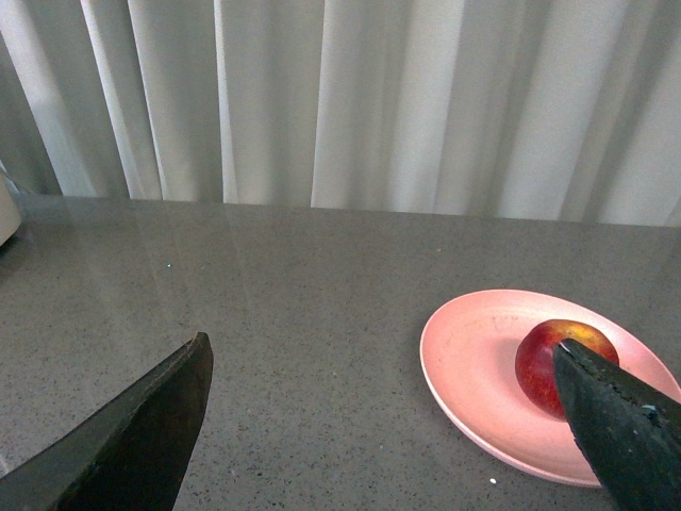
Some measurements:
**left or right for the plate seen at (478, 362)
A: left
B: right**
B

**Looking at the wrist camera feed, what's the up/down separation between the plate seen at (478, 362) and the gripper's pointing line?
A: up by 23.0 cm
B: down by 23.0 cm**
B

**Estimate how much forward motion is left before the fingertips come level with the plate seen at (478, 362).
A: 50.6 cm
B: 23.9 cm
C: 11.3 cm
D: 5.3 cm**
B

